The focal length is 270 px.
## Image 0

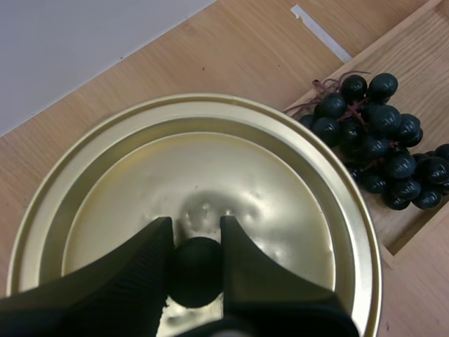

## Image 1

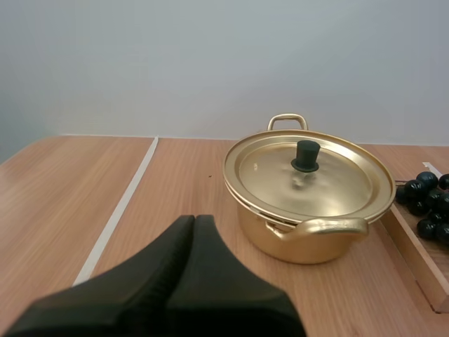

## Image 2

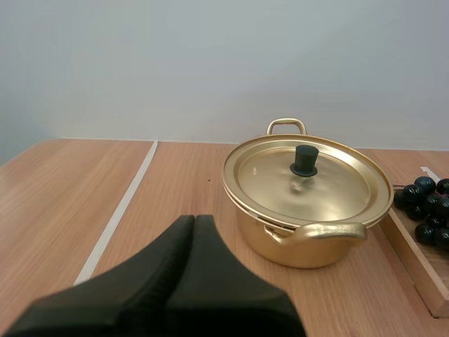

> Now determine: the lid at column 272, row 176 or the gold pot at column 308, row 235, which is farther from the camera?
The lid.
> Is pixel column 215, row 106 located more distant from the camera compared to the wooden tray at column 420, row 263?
Yep.
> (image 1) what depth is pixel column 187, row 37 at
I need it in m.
Approximately 0.409 m.
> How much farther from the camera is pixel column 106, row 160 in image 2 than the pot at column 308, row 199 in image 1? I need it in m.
0.202 m.
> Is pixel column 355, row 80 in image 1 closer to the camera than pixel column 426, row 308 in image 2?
Nope.
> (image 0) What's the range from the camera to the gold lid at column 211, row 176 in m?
Approximately 0.147 m.
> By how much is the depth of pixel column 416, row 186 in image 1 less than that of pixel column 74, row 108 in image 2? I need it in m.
0.175 m.
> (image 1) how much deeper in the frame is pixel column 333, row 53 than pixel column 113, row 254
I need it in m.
Approximately 0.133 m.
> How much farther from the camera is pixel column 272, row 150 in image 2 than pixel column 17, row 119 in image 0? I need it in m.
0.081 m.
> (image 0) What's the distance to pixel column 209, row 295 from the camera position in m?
Approximately 0.112 m.
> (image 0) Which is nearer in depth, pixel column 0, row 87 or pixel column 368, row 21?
Pixel column 0, row 87.
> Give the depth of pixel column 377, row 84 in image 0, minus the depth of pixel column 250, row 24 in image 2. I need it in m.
-0.177 m.
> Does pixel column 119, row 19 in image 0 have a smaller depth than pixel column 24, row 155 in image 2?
Yep.
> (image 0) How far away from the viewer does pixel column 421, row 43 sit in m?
Approximately 0.291 m.
